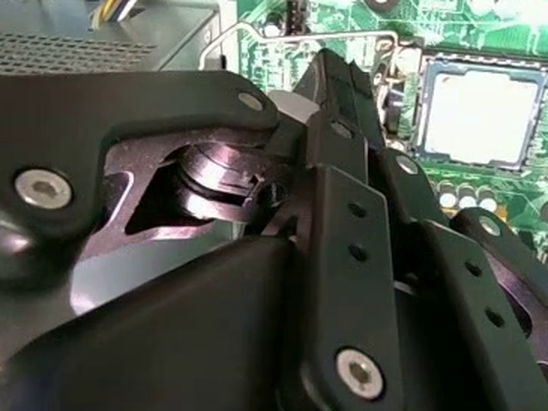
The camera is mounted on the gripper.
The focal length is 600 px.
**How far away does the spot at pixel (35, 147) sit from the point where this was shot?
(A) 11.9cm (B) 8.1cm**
(B) 8.1cm

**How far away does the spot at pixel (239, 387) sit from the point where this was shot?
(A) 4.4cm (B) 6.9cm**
(B) 6.9cm

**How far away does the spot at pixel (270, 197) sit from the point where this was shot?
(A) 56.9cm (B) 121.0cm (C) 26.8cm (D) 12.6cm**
(D) 12.6cm

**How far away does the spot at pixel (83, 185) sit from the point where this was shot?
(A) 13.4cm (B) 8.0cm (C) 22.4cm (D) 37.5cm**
(B) 8.0cm

